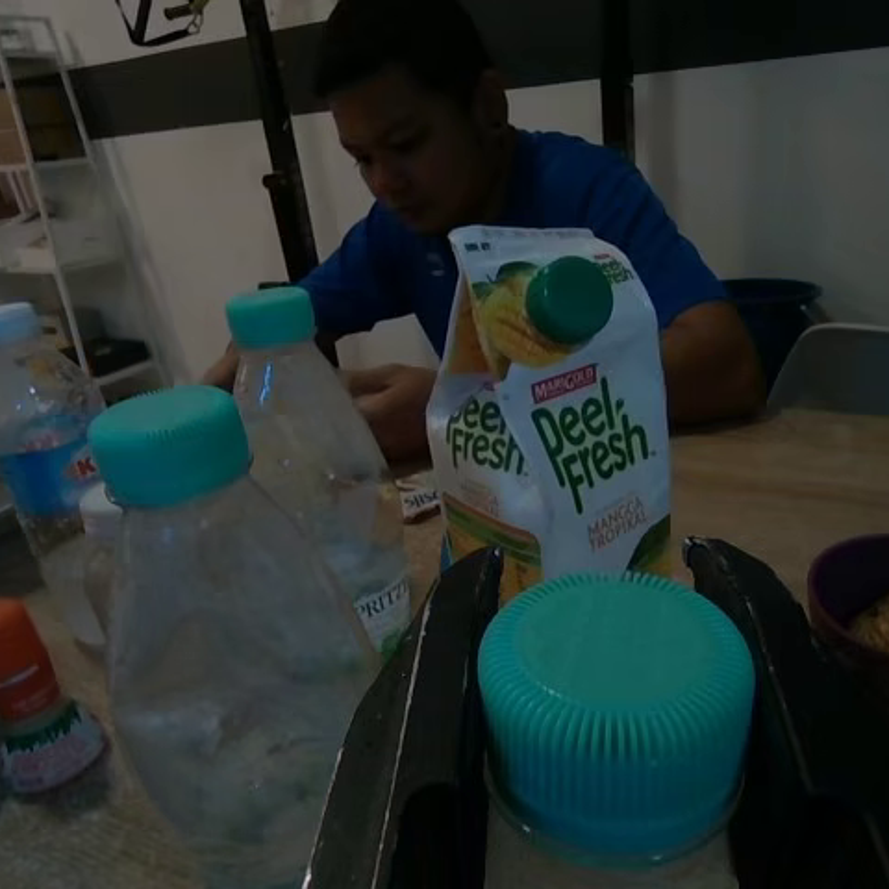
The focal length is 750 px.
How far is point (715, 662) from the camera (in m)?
0.07
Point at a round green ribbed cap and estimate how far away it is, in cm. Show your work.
Pixel: (617, 680)
Edges: (488, 716), (749, 716)
Size in pixels = 749 - 488 = 261 px
Actual size ~ 2.4 cm
Depth = focal length * actual size / size in pixels = 750 * 2.4 / 261 = 6.9 cm
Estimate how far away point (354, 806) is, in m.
0.06
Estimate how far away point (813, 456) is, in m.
0.59
